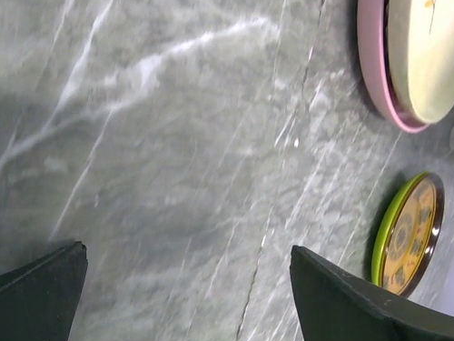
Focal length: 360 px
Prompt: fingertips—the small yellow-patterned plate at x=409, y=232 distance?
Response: 35.7 cm

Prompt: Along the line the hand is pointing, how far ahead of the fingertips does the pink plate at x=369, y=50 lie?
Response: 14.6 cm

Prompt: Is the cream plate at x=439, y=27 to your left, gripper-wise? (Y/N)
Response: N

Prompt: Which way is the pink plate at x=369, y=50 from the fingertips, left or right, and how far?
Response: right by 11.3 cm

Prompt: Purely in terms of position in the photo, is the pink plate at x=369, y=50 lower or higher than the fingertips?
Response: higher

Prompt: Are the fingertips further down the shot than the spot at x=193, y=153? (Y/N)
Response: Y

